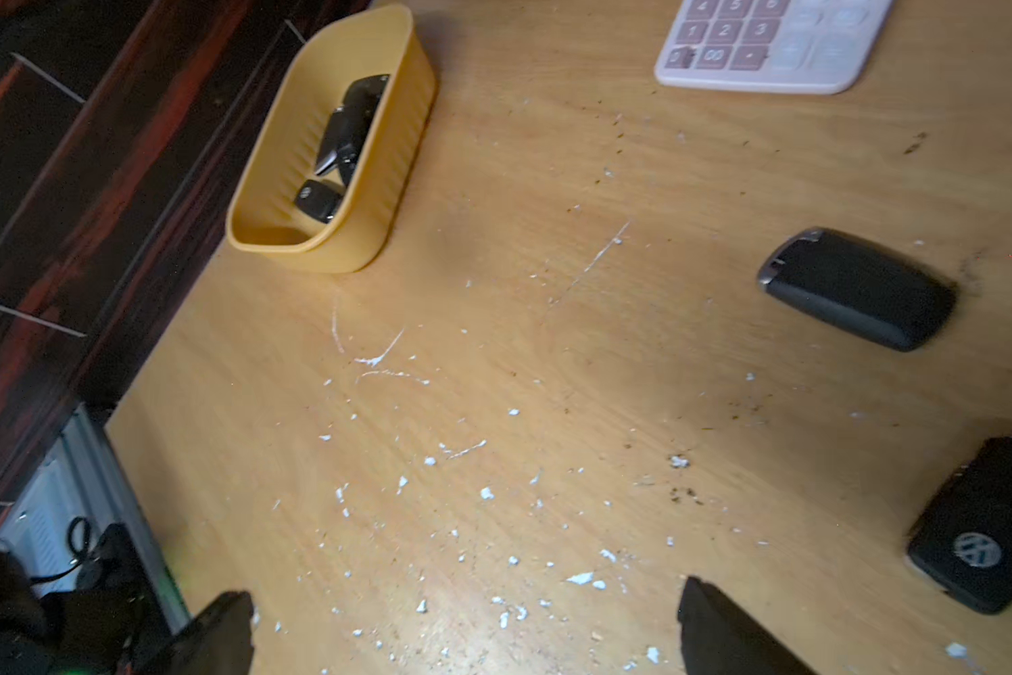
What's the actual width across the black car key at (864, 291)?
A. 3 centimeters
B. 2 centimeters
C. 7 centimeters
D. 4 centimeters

D

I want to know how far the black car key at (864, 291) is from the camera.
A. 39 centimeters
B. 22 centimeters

B

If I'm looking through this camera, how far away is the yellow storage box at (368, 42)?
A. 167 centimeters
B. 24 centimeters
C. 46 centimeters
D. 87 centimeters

C

